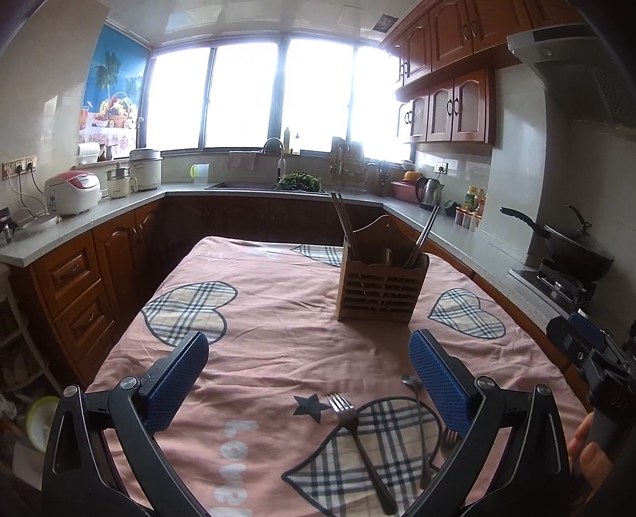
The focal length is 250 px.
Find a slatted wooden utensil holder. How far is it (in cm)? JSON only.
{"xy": [379, 286], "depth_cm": 40.5}
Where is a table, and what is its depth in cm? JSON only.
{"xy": [277, 318], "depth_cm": 41.8}
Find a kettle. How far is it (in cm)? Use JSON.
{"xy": [430, 193], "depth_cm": 148.8}
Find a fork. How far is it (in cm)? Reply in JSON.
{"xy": [349, 421], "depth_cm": 23.6}
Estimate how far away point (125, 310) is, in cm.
101.8
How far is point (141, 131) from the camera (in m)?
1.751
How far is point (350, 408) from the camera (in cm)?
25.3
